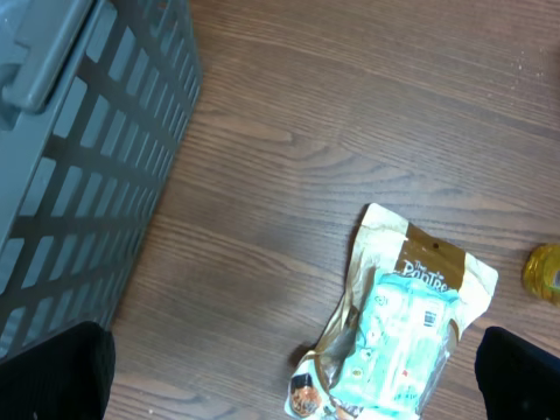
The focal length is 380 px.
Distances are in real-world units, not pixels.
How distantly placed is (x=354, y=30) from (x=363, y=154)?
0.14 meters

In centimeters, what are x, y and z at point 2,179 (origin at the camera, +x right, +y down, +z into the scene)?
(-10.2, -1.1, 14.1)

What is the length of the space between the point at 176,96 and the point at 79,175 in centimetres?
13.8

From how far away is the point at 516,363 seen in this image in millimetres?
79

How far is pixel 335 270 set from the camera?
391mm

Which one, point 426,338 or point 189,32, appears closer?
point 189,32

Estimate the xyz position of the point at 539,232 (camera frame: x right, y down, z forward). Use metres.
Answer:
(0.273, 0.024, 0.390)

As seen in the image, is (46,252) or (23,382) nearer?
(23,382)

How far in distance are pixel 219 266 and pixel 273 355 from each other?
0.11m

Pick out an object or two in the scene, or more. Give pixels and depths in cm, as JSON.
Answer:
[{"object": "grey slatted basket", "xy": [30, 139], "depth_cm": 14.2}, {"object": "teal snack bag", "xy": [404, 327], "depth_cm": 33.5}]

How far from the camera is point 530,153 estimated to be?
0.40m

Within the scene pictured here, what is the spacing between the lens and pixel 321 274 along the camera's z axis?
1.282 ft

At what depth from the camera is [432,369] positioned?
0.34 meters

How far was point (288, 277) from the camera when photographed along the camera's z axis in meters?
0.39

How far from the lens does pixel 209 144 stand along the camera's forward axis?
40.0 cm

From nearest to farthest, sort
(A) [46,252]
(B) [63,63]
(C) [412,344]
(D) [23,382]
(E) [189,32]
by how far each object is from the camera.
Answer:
(D) [23,382] < (B) [63,63] < (A) [46,252] < (E) [189,32] < (C) [412,344]

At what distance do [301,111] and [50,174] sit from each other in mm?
275

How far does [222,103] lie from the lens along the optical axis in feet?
1.32
